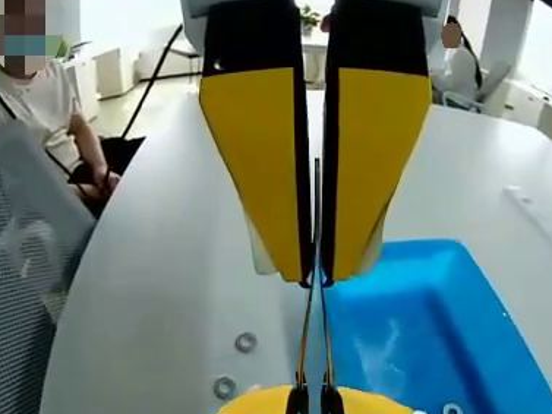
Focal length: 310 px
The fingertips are 6 cm off the tabletop.
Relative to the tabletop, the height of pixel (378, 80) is 18 cm.
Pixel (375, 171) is 16 cm above the tabletop.
